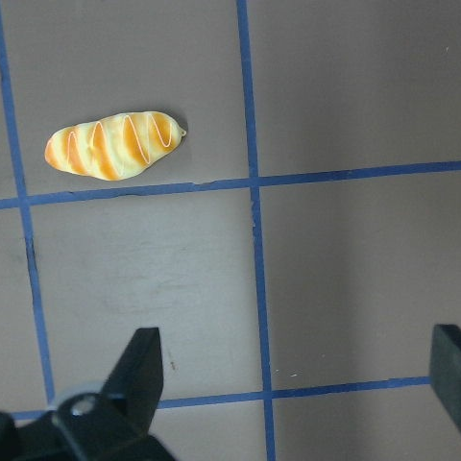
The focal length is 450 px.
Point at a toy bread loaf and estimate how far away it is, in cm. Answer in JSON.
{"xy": [114, 145], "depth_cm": 42.0}
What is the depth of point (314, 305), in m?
0.492
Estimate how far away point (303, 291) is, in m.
0.489
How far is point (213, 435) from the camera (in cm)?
51.3
